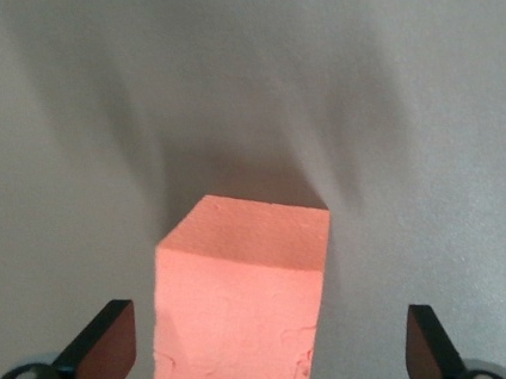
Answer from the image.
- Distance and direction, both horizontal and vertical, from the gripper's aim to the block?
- Left by 0.011 m; up by 0.011 m
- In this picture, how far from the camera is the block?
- 0.160 m
